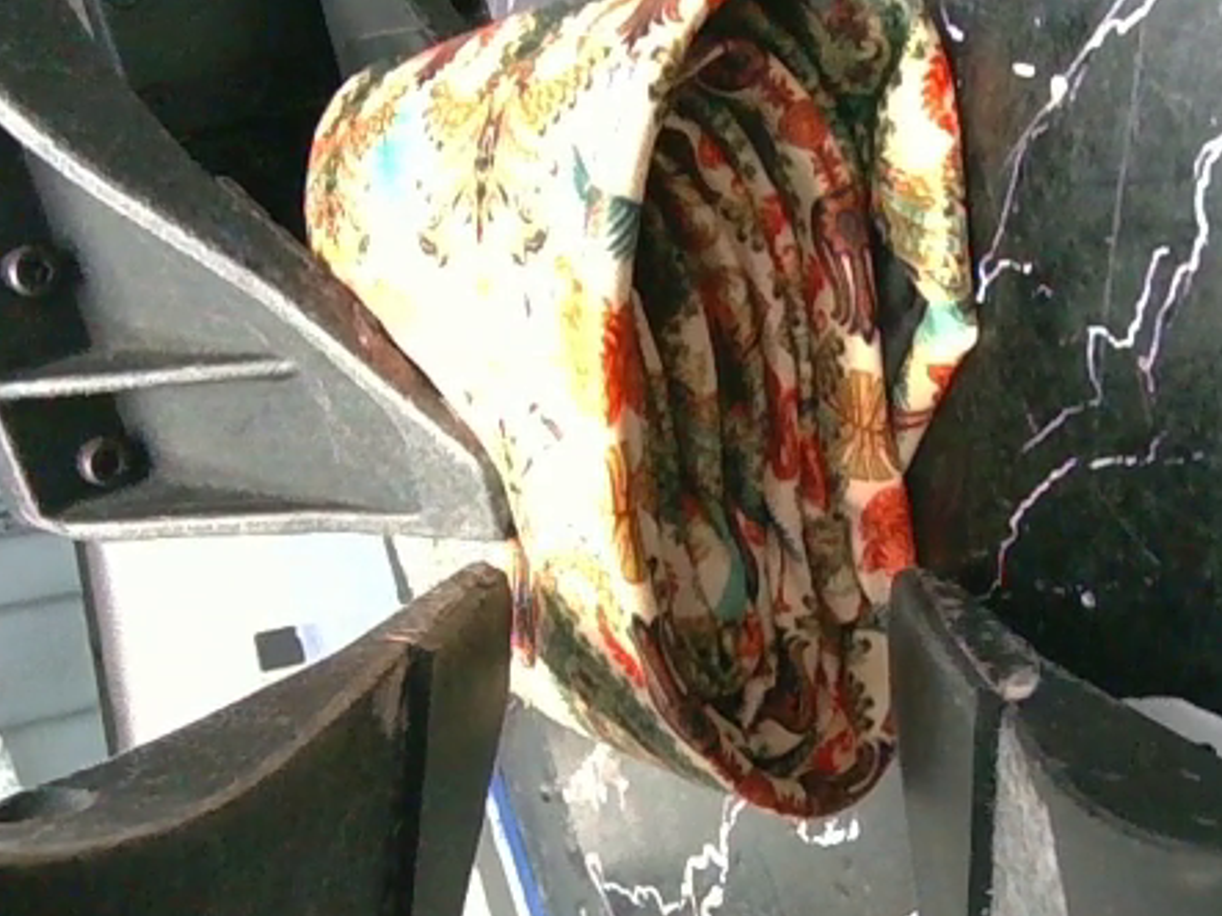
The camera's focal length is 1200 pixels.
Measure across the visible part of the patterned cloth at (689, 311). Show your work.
Real size ≈ 9.6 cm
Edge pixels: (575, 5), (869, 788)
Size in the image = √((869 - 575)² + (788 - 5)²) = 836 px
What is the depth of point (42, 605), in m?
2.167
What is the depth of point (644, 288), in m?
0.142
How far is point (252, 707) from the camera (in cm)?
9.4
